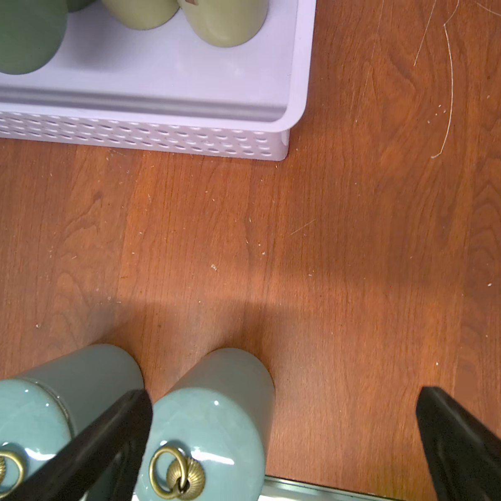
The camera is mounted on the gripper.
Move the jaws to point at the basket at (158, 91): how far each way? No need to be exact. 119mm left and 92mm up to line up with the basket.
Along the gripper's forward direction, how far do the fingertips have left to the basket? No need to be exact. 225mm along the approach axis.
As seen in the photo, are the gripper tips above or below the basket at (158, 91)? In the photo, the gripper tips are below the basket at (158, 91).
